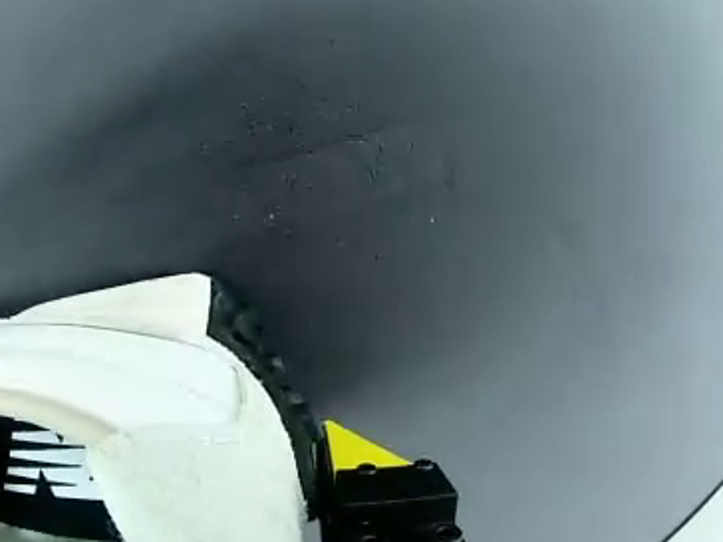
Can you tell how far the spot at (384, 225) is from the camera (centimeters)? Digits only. 14.5
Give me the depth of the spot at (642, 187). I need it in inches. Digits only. 6.8
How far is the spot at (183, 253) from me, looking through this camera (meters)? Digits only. 0.131
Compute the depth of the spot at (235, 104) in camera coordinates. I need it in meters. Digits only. 0.131
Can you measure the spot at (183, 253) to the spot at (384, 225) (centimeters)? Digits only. 6.9
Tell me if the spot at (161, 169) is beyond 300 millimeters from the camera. no
